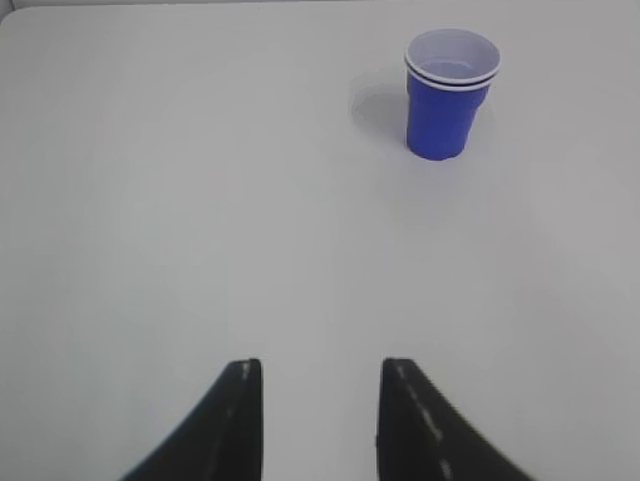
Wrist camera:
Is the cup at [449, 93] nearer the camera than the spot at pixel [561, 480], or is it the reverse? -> The spot at pixel [561, 480] is the nearer one.
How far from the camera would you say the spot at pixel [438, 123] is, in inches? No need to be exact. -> Looks like 19 inches.
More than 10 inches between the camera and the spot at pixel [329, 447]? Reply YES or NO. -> YES.
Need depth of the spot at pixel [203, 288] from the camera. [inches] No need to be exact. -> Close to 17 inches.
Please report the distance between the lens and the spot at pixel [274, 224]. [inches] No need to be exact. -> I'd estimate 19 inches.
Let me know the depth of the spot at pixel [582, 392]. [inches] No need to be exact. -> Its depth is about 15 inches.
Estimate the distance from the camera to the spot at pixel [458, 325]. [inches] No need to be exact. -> 16 inches, roughly.
